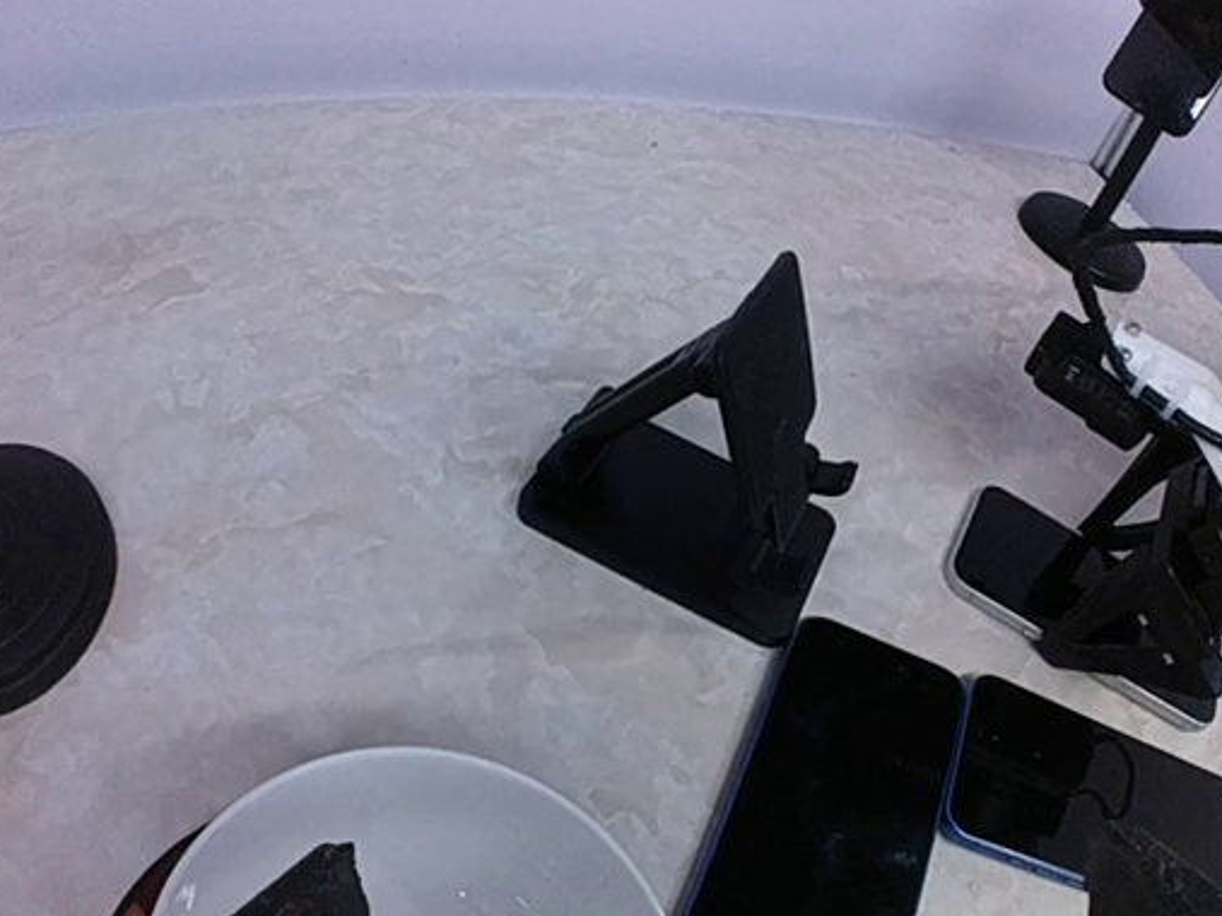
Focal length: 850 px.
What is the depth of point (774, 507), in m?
0.287
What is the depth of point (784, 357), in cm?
27.7
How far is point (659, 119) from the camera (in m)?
0.562
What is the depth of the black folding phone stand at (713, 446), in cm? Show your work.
Real size ≈ 12.4 cm
Edge pixels: (644, 586), (799, 276)
Size in the image = sqrt((799 - 644)^2 + (586 - 276)^2) = 347 px
Depth = focal length * real size / size in the image = 850 * 12.4 / 347 = 30.4 cm
